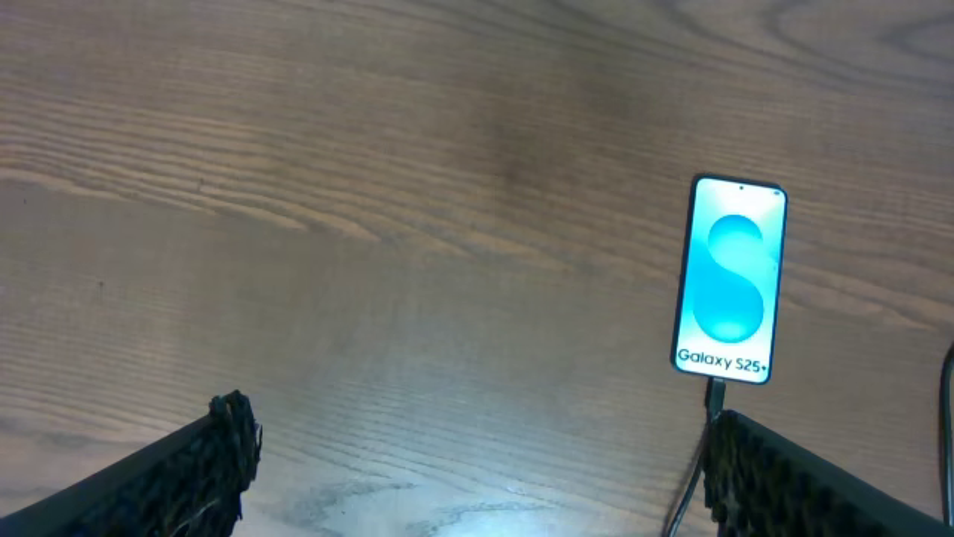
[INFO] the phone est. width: 2.9 inches
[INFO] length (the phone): 6.2 inches
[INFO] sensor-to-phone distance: 14.8 inches
